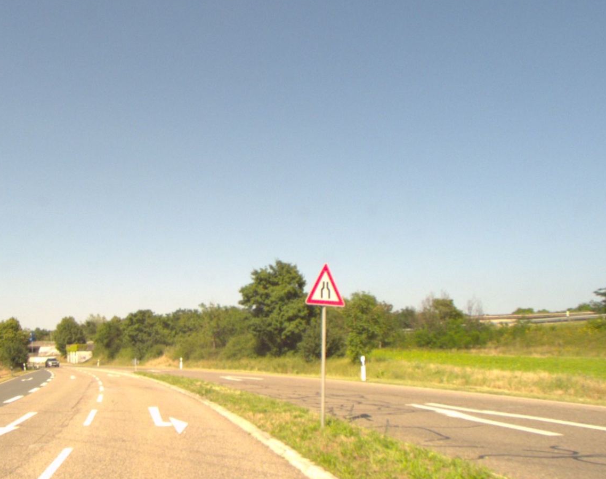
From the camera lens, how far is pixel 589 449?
8.32m

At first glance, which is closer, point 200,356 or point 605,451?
point 605,451

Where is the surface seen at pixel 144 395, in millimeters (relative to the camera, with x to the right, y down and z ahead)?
(-6341, 6058, 18046)

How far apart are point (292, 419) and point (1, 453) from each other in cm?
598

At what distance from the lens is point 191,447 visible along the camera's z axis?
7.75m

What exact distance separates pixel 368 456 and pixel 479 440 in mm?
3228

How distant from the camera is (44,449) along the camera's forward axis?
7.33 m

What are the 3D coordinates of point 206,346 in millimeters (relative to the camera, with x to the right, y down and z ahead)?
(-10686, 11428, 52193)

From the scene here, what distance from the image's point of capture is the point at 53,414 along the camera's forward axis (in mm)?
12036

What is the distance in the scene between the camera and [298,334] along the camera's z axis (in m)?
38.5

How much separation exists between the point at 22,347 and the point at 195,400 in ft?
192

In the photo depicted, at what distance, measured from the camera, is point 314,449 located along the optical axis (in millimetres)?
7161

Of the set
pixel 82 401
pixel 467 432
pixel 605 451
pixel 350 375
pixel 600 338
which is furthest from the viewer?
pixel 600 338

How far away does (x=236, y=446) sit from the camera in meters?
8.01

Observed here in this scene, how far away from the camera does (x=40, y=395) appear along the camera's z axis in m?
18.7

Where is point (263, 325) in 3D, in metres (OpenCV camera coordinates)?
(-3.47, 6.93, 40.64)

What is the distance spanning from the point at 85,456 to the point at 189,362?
49007 mm

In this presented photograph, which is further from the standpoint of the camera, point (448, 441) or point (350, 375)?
point (350, 375)

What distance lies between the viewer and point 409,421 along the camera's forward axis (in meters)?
11.2

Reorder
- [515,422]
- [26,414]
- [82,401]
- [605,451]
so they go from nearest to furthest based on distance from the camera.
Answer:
1. [605,451]
2. [515,422]
3. [26,414]
4. [82,401]

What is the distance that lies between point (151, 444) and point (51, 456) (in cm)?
185

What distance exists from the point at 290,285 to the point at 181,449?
33.1 meters

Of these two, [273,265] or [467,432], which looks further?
[273,265]
